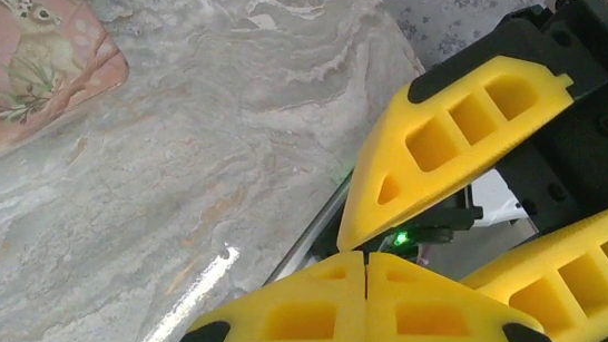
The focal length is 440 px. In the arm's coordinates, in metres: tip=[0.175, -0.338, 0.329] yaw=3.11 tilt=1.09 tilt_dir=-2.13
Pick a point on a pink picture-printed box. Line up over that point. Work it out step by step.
Pink picture-printed box: pixel (31, 57)
Going straight down, the gripper lands at: (53, 298)
Error right in the picture ≈ -0.060 m
Error up in the picture ≈ 0.130 m
Picture right, in the arm's axes = (cos(yaw), sin(yaw)) = (cos(3.11), sin(3.11)) = (-1.000, 0.032)
Picture up, in the arm's axes = (-sin(yaw), cos(yaw)) = (-0.032, -1.000)
Move = error right × picture right + error up × picture up = -0.060 × (-1.000, 0.032) + 0.130 × (-0.032, -1.000) = (0.056, -0.132) m
New position = tip + move = (0.175, -0.338) + (0.056, -0.132) = (0.231, -0.470) m
Distance to move = √(0.056² + (-0.132)²) = 0.143 m
Lined up before moving (within 0.02 m)? 0.143 ≥ 0.02, so no
